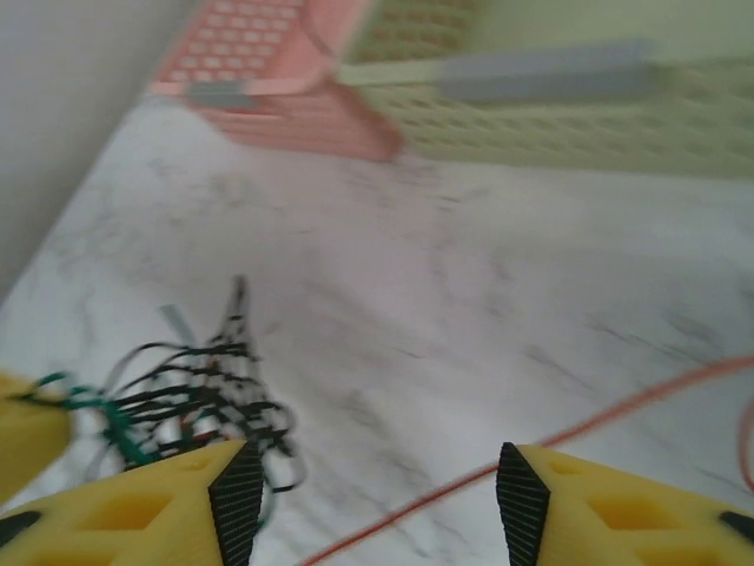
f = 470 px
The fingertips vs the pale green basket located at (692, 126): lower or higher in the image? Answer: lower
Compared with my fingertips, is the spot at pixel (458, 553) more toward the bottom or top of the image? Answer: bottom
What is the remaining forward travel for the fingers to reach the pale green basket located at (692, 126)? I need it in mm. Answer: 111 mm
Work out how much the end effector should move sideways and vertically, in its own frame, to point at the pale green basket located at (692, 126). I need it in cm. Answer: 11.5 cm right / 5.1 cm up
